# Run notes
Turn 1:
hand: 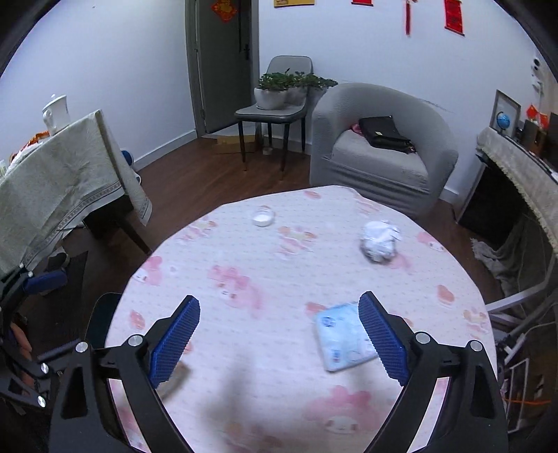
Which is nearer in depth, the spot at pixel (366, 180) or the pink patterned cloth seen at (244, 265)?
pink patterned cloth seen at (244, 265)
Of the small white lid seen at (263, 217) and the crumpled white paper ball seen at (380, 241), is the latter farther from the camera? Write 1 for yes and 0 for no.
0
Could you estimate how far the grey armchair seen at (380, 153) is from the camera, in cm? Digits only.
87.7
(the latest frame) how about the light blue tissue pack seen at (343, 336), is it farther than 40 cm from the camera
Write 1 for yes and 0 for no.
0
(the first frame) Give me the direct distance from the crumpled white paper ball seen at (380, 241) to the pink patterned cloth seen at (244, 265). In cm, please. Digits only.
16.4
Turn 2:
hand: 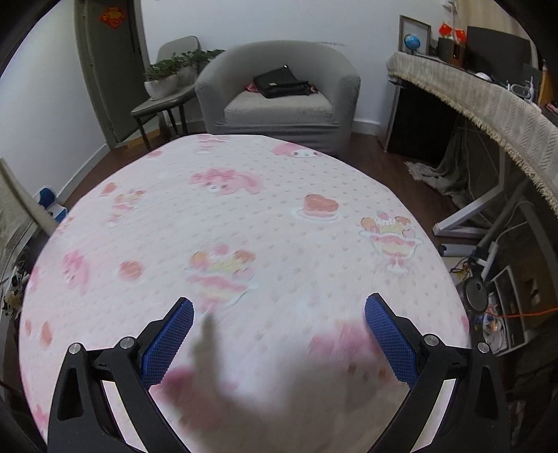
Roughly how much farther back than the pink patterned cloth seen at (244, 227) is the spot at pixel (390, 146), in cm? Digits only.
98.3
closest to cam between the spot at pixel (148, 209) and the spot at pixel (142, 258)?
spot at pixel (142, 258)
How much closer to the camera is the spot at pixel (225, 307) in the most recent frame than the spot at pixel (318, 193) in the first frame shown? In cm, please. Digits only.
22.0
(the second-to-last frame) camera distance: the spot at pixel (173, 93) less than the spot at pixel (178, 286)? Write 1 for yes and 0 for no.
0
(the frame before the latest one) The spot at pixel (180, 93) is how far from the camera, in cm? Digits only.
164.6
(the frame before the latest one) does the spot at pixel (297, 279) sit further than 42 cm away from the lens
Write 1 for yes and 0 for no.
0
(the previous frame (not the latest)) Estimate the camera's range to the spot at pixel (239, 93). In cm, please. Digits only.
223.4
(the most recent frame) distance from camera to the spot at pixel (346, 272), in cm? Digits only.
14.2
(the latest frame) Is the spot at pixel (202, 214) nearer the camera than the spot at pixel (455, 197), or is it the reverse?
spot at pixel (202, 214)
